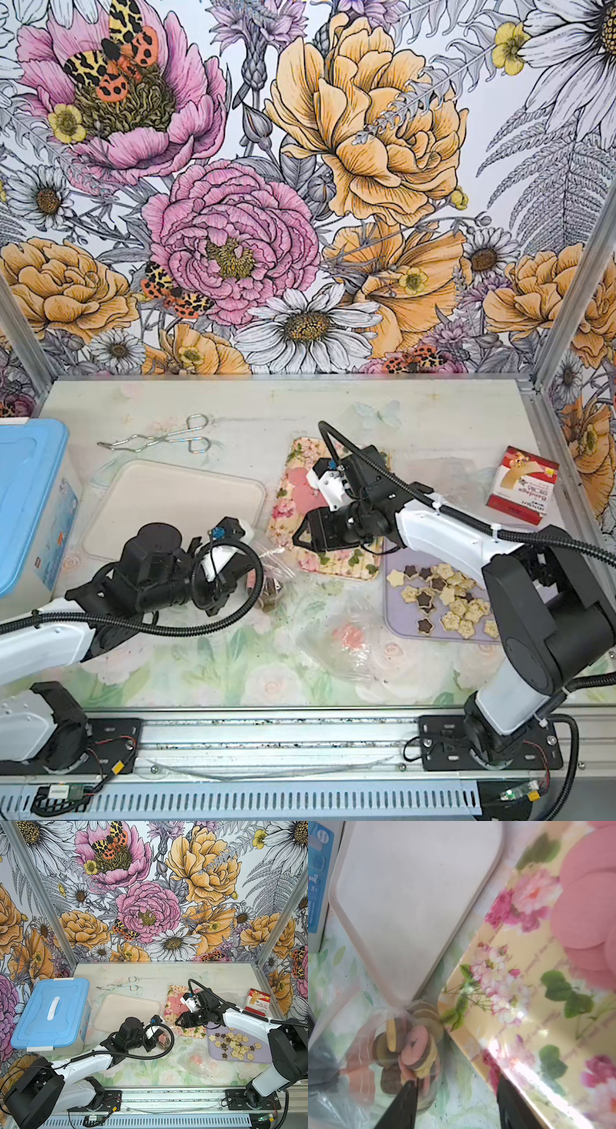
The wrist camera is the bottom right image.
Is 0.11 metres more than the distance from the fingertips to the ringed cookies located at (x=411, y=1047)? yes
